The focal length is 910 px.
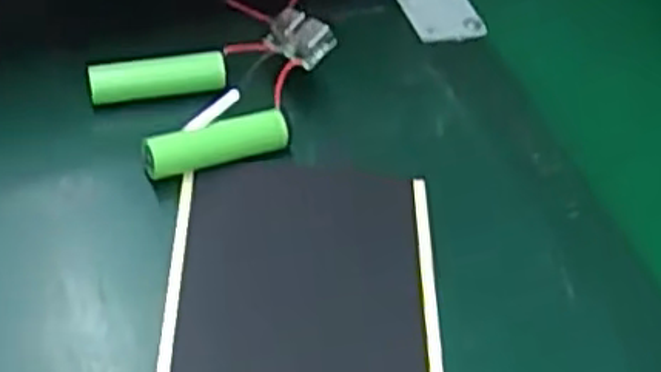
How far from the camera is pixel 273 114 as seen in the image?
418 millimetres

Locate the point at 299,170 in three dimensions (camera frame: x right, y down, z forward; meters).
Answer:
(-0.015, -0.007, 0.424)

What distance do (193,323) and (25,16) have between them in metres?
0.17

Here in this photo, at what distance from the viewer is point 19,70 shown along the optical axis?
1.362 ft

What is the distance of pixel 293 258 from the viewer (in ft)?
1.45

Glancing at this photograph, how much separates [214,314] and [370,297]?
7.8 cm

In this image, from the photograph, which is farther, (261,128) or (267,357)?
(267,357)

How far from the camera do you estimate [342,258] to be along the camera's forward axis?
448 mm

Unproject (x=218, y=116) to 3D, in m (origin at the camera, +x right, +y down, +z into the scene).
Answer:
(-0.053, -0.033, 0.425)

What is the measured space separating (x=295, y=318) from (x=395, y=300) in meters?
0.05

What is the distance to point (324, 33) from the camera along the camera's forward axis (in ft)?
1.39

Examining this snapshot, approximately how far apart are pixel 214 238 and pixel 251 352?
2.73 inches

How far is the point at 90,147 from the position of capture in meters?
0.43

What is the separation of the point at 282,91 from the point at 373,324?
0.13m

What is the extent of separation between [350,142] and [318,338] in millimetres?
102

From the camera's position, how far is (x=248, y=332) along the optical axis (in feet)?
1.50

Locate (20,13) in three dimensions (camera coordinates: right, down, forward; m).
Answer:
(-0.140, -0.078, 0.402)

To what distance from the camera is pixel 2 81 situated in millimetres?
416

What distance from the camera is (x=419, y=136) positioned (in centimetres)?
44.4
